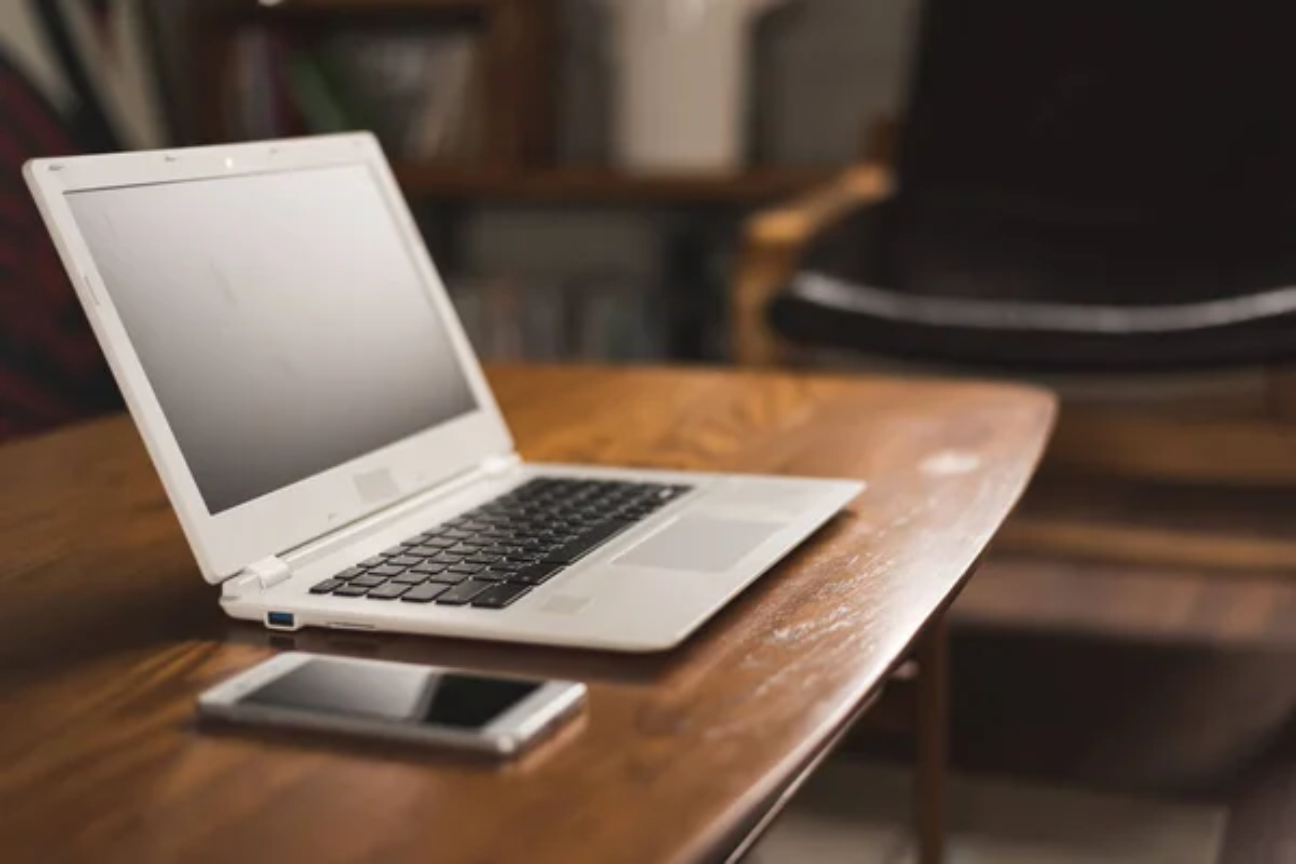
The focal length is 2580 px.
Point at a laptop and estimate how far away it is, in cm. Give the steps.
Position in the image: (374, 413)
Endpoints: (24, 173), (692, 627)
Apparent size = √((692 − 24)² + (627 − 173)²) = 808 px
Physical size ≈ 33.7 cm
Distance from the camera = focal length × physical size / apparent size = 2580 × 33.7 / 808 = 107.6 cm
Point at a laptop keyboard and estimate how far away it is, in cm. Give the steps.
Position in the image: (502, 543)
Endpoints: (312, 590), (687, 487)
Apparent size = √((687 − 312)² + (590 − 487)²) = 389 px
Physical size ≈ 16.0 cm
Distance from the camera = focal length × physical size / apparent size = 2580 × 16.0 / 389 = 106.1 cm
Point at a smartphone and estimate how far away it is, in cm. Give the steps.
Position in the image: (394, 700)
Endpoints: (199, 696), (579, 709)
Apparent size = √((579 − 199)² + (709 − 696)²) = 380 px
Physical size ≈ 13.2 cm
Distance from the camera = focal length × physical size / apparent size = 2580 × 13.2 / 380 = 89.6 cm
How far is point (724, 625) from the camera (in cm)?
97.6
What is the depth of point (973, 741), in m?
1.650
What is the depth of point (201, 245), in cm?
107.6
